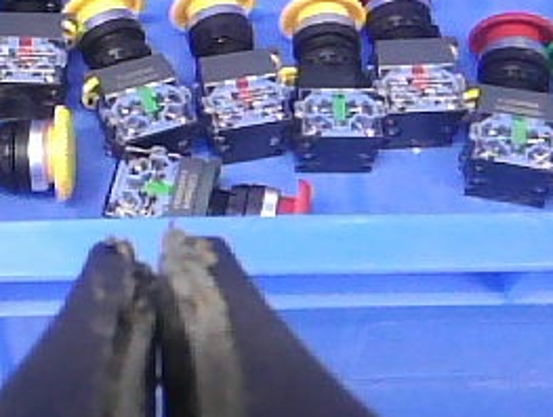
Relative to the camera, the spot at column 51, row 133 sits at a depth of 39.8 cm.
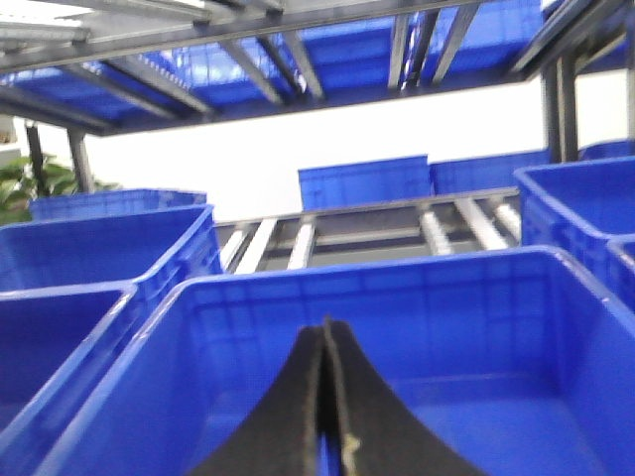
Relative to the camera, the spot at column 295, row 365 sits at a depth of 9.2 cm.
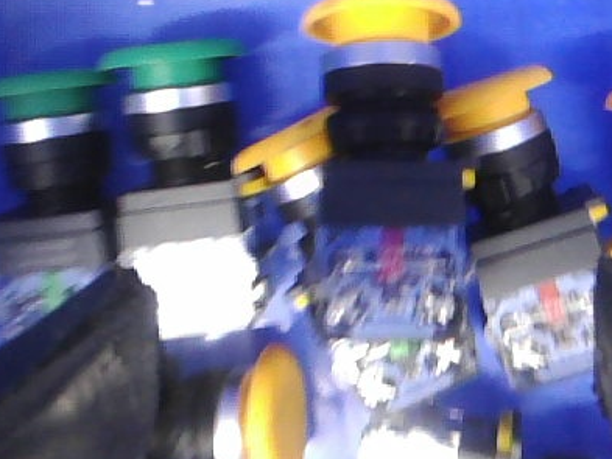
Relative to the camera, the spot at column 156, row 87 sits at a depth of 19.8 cm.
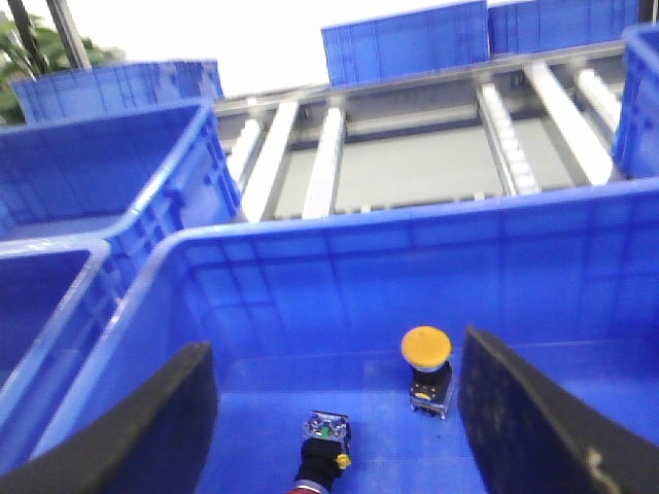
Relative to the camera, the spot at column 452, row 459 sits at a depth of 40.8 cm.
